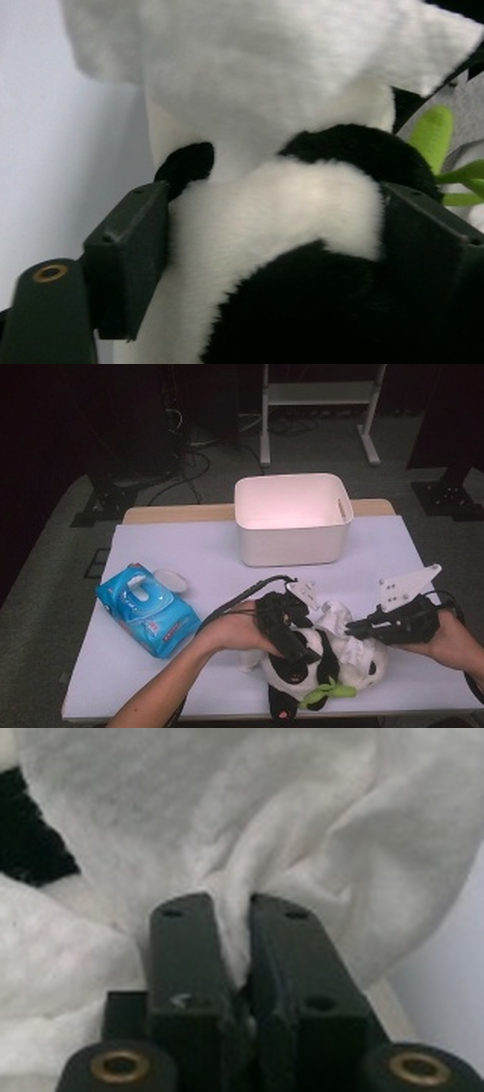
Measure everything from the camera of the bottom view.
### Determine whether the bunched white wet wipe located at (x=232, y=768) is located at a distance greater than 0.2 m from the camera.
No

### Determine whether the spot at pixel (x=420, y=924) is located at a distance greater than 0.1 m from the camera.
Yes

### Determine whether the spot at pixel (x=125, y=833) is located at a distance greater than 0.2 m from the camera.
No

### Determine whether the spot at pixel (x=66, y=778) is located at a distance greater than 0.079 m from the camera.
Yes

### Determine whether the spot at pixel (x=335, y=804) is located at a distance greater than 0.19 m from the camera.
No

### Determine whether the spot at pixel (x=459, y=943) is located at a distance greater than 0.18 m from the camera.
Yes

